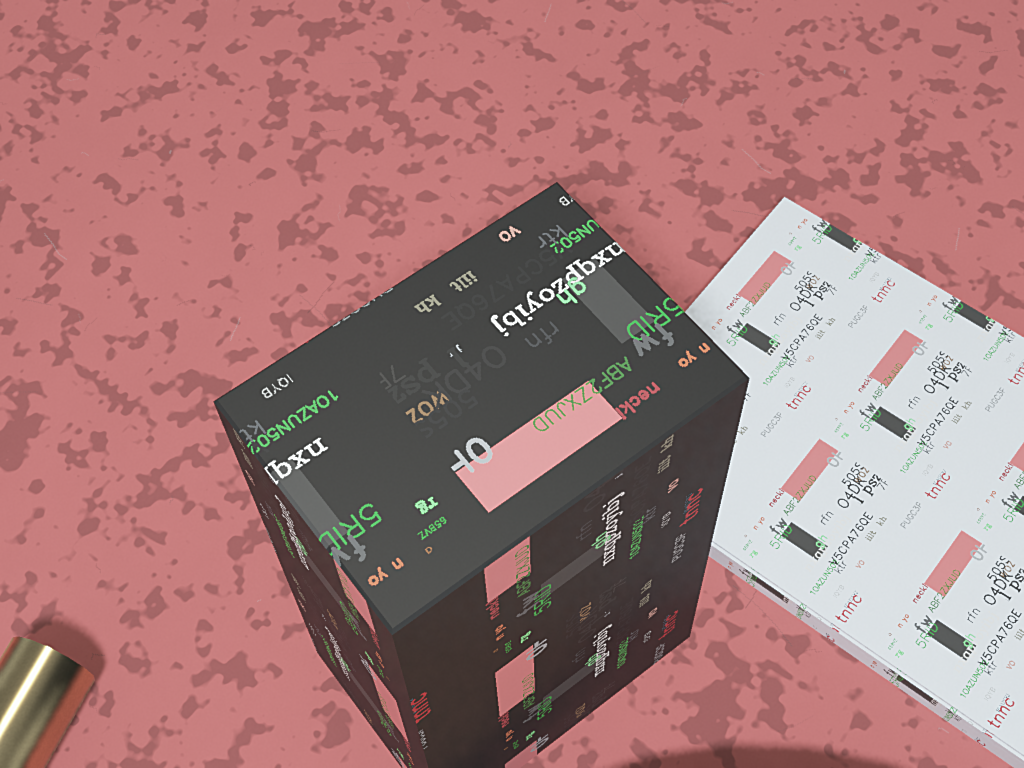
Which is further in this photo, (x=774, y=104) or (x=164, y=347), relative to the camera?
(x=774, y=104)

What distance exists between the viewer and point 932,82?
0.557 metres

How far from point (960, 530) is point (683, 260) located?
5.23 inches

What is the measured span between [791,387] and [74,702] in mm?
241

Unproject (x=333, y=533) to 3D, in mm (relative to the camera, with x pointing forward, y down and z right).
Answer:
(298, 30, -36)

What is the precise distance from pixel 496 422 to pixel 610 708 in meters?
0.163

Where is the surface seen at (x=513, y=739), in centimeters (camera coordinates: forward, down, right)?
(40.6, 9.6, 0.0)

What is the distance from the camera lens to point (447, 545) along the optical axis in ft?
0.973

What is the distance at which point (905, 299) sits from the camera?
19.65 inches

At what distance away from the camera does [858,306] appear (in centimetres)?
49.8

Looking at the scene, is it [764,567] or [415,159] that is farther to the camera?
[415,159]

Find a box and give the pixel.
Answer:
(495, 485)

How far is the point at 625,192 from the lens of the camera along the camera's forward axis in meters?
0.536

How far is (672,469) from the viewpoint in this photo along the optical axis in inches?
12.81

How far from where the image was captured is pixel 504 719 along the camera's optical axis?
38.5 cm

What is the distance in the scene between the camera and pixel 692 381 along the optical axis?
0.313 meters

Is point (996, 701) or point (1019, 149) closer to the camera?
point (996, 701)

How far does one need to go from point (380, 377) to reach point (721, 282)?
0.215 m
